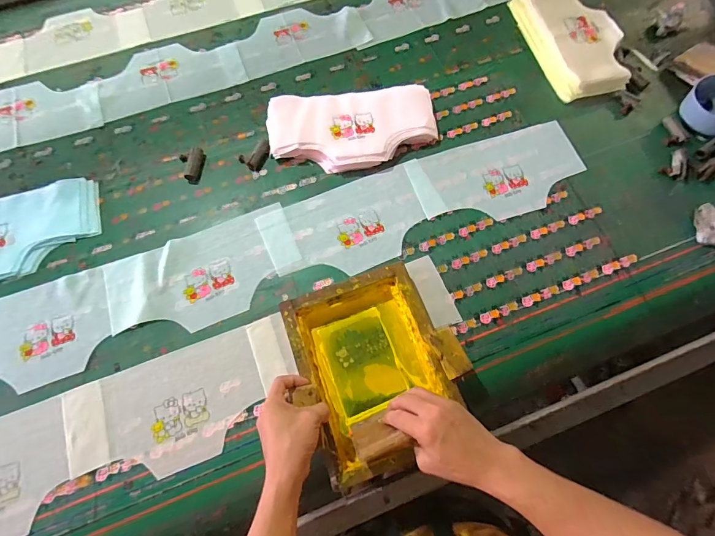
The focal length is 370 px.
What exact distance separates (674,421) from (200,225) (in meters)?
1.631

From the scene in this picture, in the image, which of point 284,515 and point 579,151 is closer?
point 284,515

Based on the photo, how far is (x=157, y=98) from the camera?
0.787 metres

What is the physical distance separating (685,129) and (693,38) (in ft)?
0.822

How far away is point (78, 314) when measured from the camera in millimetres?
607

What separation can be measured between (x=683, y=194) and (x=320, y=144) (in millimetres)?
671

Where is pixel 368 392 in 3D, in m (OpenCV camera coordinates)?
(0.016, 0.186, 0.560)

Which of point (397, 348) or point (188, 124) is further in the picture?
point (188, 124)

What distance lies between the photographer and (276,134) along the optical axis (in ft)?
2.286

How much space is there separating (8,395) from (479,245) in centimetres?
76.8

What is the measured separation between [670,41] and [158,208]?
1.110 metres

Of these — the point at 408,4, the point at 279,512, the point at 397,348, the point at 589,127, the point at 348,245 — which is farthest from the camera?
the point at 408,4

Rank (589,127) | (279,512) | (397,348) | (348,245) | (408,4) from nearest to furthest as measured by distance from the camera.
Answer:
(279,512) → (397,348) → (348,245) → (589,127) → (408,4)

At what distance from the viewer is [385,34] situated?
83.5cm

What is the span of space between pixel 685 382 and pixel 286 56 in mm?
1687

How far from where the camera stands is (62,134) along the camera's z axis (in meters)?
0.758

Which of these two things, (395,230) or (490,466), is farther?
(395,230)

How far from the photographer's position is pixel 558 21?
2.568ft

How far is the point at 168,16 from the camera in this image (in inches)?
34.72

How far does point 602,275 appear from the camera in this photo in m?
0.624

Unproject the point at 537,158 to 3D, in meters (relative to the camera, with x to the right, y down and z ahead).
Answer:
(0.340, -0.207, 0.705)

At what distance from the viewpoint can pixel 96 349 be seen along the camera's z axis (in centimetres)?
58.2

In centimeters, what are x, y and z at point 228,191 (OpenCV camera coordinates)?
(-24.0, -14.2, 69.4)
